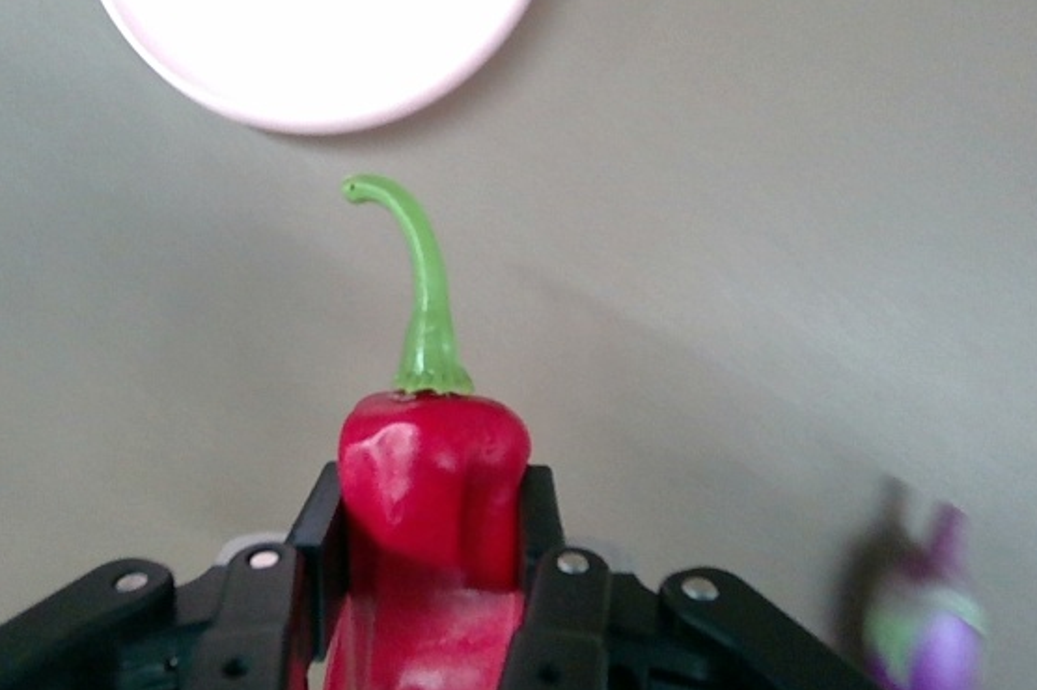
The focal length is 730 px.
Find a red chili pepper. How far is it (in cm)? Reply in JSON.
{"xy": [431, 455], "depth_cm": 13.2}
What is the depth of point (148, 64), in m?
0.324
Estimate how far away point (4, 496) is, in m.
0.334
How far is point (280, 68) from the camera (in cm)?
30.9
